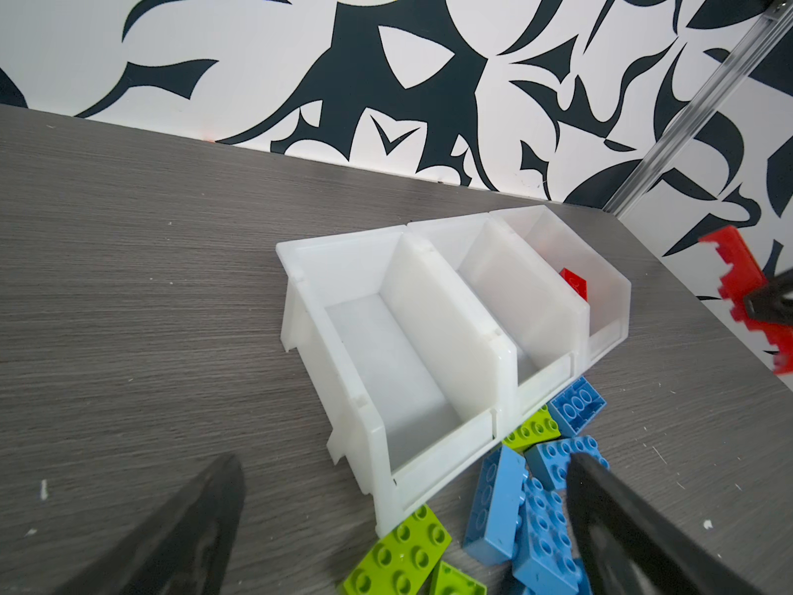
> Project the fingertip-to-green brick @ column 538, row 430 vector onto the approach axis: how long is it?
Roughly 14.1 cm.
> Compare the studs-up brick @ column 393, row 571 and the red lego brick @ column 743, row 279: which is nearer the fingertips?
The studs-up brick.
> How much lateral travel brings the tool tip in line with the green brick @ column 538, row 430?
12.2 cm right.
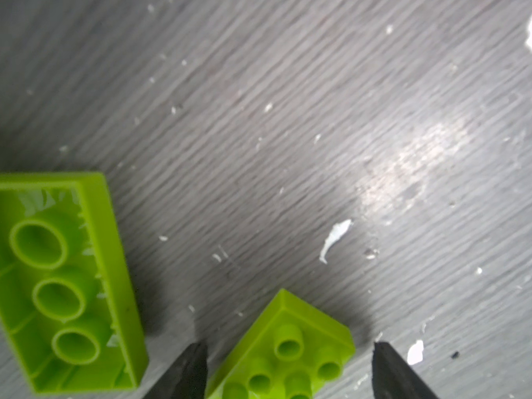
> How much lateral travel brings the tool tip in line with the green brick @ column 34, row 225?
6.4 cm left.
